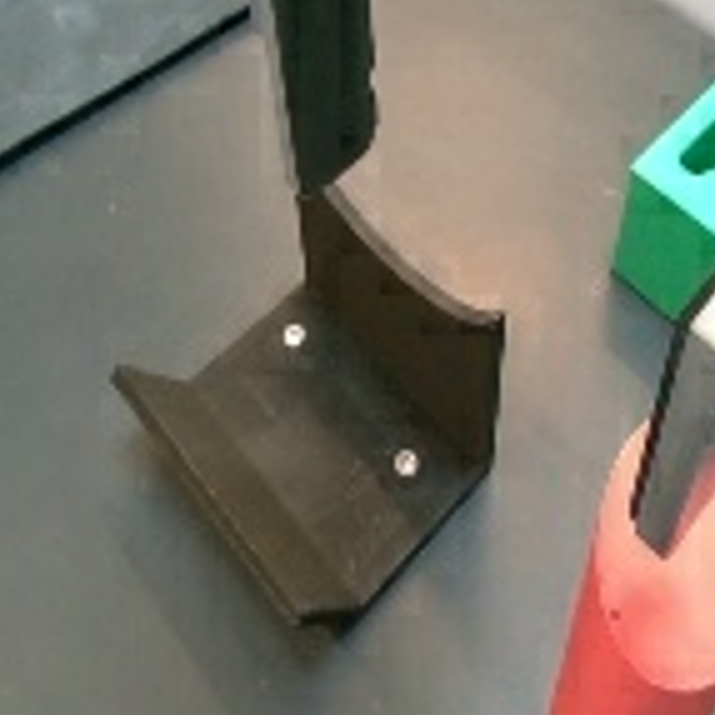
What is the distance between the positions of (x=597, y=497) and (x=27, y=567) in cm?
24.0

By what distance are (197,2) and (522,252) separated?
0.788ft

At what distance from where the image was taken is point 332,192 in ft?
1.122

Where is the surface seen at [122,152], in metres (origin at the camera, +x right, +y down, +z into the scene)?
(-0.130, -0.085, 0.462)

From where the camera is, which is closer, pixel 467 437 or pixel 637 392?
pixel 467 437

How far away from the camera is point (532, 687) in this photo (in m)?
0.287

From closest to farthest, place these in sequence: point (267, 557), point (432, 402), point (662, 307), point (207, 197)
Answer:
1. point (267, 557)
2. point (432, 402)
3. point (662, 307)
4. point (207, 197)

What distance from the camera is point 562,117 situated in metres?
0.455

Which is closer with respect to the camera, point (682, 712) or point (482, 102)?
point (682, 712)

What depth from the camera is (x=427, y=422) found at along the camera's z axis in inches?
13.54

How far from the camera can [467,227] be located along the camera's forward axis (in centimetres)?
41.5

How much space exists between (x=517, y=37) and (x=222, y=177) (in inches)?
7.74

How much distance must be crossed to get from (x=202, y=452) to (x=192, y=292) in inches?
3.97

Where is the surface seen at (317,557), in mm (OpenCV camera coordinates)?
(-16, 60, 312)

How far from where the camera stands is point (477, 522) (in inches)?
12.83

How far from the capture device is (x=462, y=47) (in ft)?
1.621

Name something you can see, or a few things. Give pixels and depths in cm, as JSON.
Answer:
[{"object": "dark fixture", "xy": [322, 427], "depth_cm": 34.7}]

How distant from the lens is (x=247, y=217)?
0.428 m
